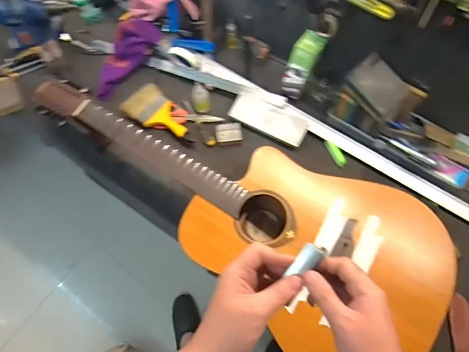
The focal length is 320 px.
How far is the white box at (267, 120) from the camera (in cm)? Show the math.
Edges: (233, 102), (304, 136)
True size across the view ≈ 20.5 cm
Size in the image = sqrt((304 - 233)^2 + (136 - 102)^2) = 79 px
Depth = focal length * true size / size in the image = 320 * 20.5 / 79 = 83.0 cm
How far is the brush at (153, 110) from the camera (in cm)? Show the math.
Edges: (137, 90), (182, 138)
True size across the view ≈ 17.9 cm
Size in the image = sqrt((182 - 137)^2 + (138 - 90)^2) = 66 px
Depth = focal length * true size / size in the image = 320 * 17.9 / 66 = 86.8 cm
